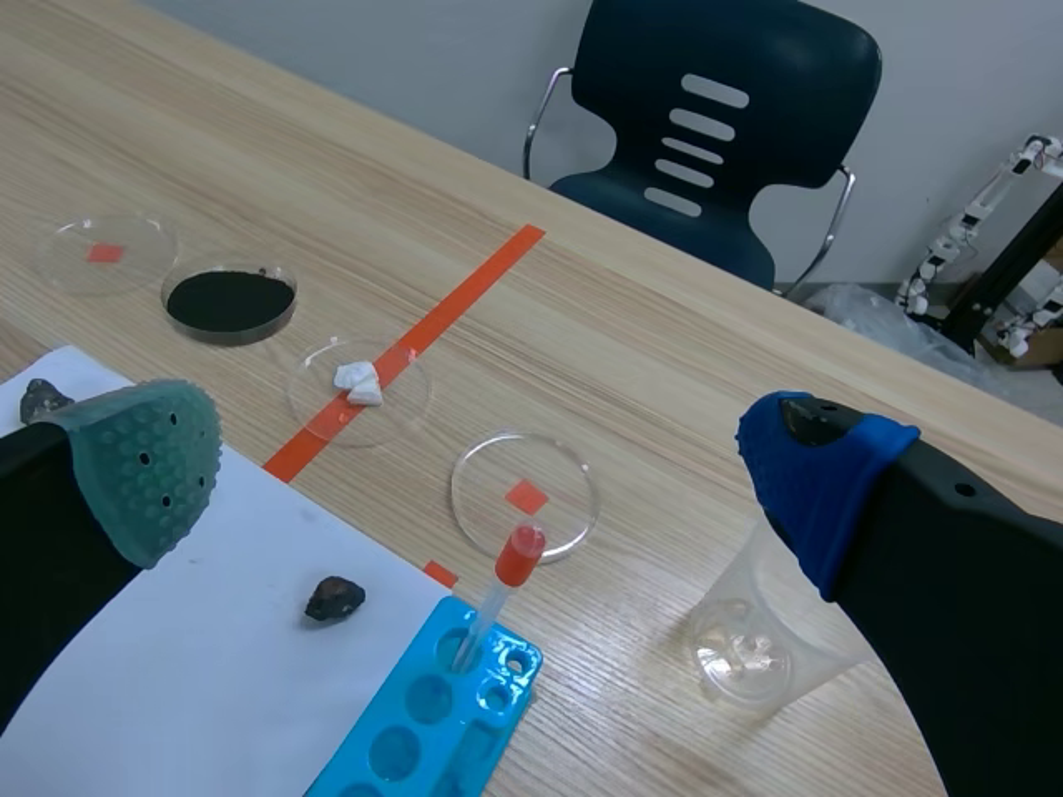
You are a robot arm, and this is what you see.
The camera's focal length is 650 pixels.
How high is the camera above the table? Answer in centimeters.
It's 34 cm up.
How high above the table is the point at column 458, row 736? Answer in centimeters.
Its height is 7 cm.
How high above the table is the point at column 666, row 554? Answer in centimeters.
Its height is 0 cm.
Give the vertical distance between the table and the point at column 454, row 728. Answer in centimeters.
Its height is 7 cm.
